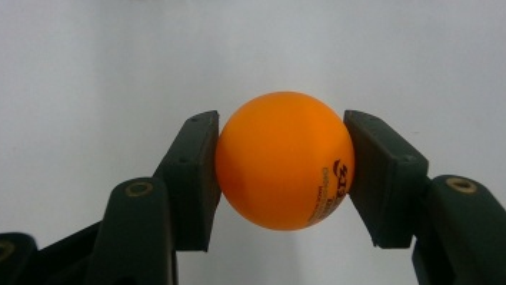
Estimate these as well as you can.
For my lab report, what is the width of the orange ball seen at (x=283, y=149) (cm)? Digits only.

4.1

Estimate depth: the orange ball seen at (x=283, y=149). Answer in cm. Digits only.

8.5

